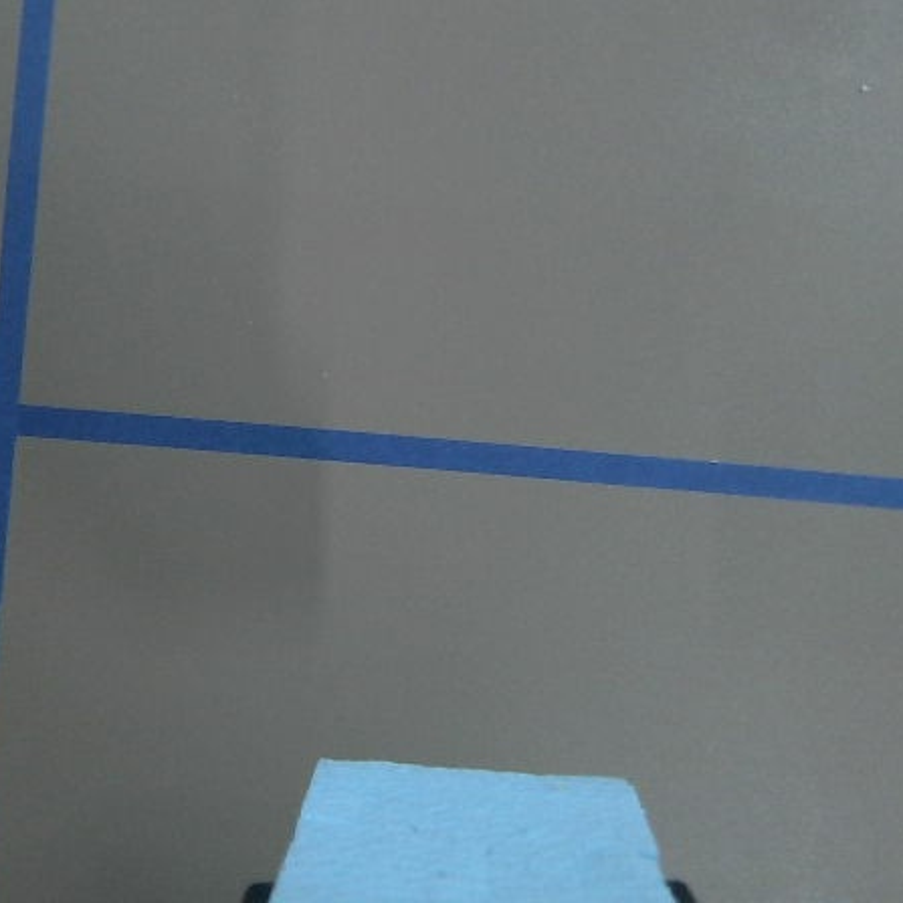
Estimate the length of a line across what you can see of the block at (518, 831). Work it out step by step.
Real size ≈ 5.5 cm
Edge pixels: (295, 831), (649, 831)
Apparent size = 649 - 295 = 354 px
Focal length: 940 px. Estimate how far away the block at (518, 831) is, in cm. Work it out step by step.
Distance = focal length * real size / apparent size = 940 * 5.5 / 354 = 14.6 cm
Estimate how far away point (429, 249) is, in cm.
30.3
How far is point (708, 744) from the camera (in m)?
0.30
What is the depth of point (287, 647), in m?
0.30
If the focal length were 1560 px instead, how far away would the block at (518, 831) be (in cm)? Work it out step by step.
Distance = focal length * real size / apparent size = 1560 * 5.5 / 354 = 24.2 cm
